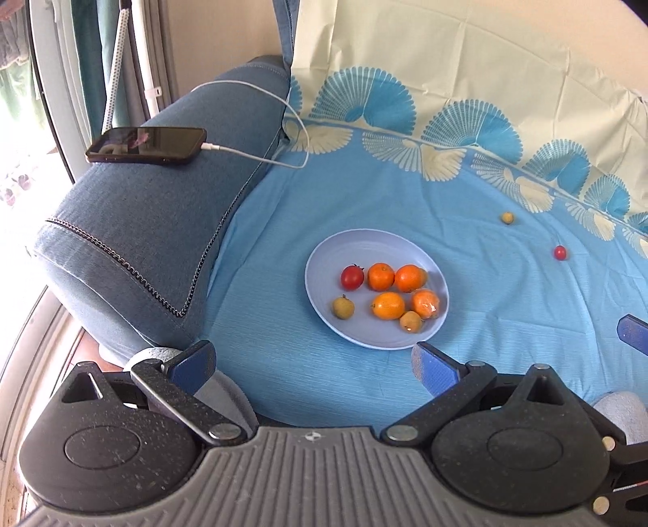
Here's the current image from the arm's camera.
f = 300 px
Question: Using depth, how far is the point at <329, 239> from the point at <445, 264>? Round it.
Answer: A straight line from the point at <329, 239> to the point at <445, 264> would be 19 cm long.

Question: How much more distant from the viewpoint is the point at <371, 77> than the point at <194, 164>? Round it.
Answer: The depth gap between the point at <194, 164> and the farther point at <371, 77> is 26 cm.

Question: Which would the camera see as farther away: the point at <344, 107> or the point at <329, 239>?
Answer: Of the point at <344, 107> and the point at <329, 239>, the one sitting further away is the point at <344, 107>.

